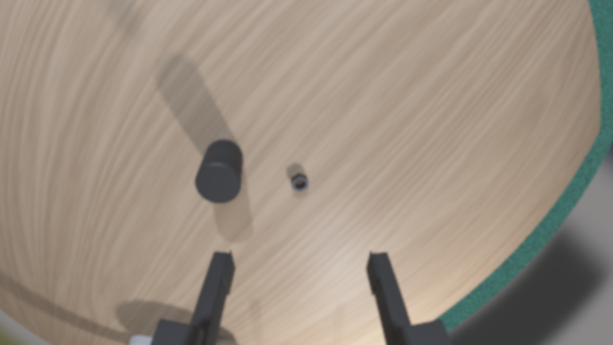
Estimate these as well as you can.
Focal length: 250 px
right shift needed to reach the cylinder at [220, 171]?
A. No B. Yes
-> A. No
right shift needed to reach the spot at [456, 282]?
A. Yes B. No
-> A. Yes
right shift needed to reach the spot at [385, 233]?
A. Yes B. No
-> A. Yes
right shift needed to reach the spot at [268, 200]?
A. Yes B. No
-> B. No
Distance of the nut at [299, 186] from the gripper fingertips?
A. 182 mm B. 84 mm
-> B. 84 mm
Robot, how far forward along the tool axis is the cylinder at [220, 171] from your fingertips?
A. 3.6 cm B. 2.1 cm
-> A. 3.6 cm
